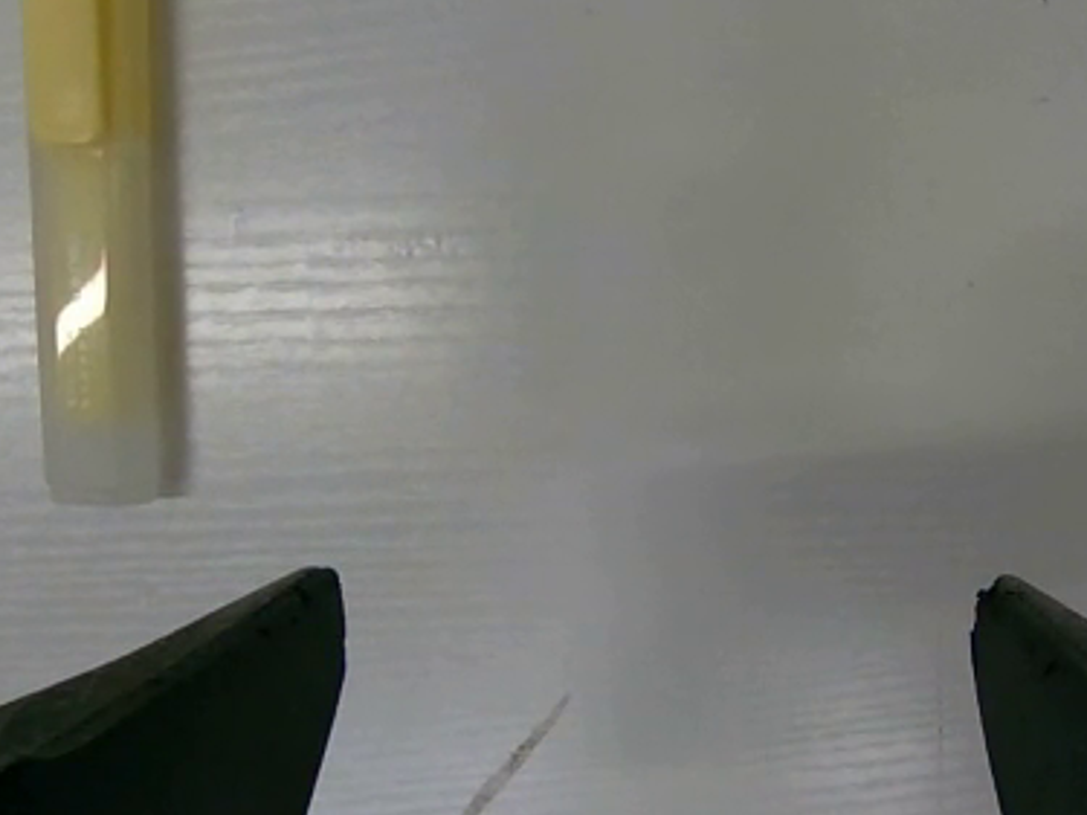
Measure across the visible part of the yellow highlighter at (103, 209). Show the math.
True span ≈ 2.4 cm
Endpoints: (33, 211), (154, 208)
Span in pixels = sqrt((154 - 33)^2 + (211 - 208)^2) = 121 px
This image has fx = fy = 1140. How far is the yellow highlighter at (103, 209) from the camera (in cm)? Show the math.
Distance from the camera = focal length * true span / span in pixels = 1140 * 2.4 / 121 = 22.6 cm
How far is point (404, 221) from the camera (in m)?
0.240
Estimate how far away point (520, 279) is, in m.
0.242
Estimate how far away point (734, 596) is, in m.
0.251
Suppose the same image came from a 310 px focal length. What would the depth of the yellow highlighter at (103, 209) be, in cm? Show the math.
Distance from the camera = focal length * true span / span in pixels = 310 * 2.4 / 121 = 6.1 cm
